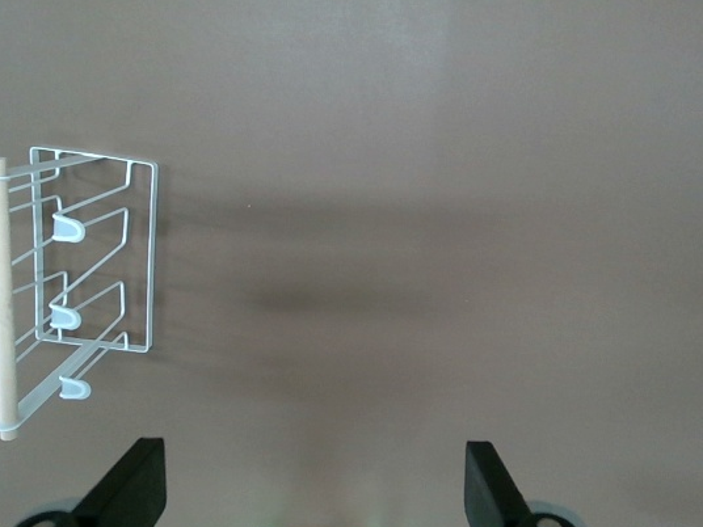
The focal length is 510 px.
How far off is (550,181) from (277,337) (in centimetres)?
36.4

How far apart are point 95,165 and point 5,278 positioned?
185 mm

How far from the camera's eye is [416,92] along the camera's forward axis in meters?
0.534

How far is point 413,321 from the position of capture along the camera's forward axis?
0.613 m

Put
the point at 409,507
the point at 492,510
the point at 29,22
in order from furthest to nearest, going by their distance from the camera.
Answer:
the point at 409,507 > the point at 29,22 > the point at 492,510

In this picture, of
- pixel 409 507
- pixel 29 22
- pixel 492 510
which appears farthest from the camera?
pixel 409 507

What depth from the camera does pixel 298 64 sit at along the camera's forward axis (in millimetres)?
525

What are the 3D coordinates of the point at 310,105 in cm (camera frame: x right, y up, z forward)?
(-4.4, 16.8, 53.7)

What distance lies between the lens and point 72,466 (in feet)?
2.200

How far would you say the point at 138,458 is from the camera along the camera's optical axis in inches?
5.31

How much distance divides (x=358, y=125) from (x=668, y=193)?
35.8cm

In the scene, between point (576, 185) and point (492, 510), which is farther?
point (576, 185)

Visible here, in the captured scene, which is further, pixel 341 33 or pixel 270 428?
pixel 270 428

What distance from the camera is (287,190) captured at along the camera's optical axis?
1.850 feet

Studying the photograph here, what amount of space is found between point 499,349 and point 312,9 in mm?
440

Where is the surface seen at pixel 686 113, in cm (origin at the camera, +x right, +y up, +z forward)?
(36.3, 16.3, 54.4)

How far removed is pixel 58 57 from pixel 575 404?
722mm

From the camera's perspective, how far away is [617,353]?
0.630 meters

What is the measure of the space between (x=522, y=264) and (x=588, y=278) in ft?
0.269

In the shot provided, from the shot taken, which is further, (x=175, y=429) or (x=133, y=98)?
(x=175, y=429)

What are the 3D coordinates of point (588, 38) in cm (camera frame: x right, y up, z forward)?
(24.6, 23.3, 52.0)

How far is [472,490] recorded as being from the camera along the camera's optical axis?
0.145 metres

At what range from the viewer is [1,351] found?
0.427 meters
